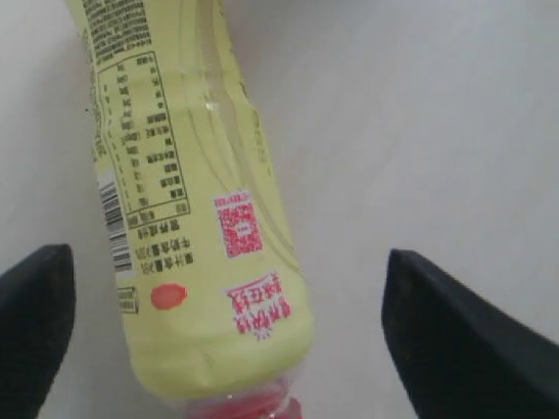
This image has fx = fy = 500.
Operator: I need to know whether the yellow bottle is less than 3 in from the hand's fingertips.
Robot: Yep.
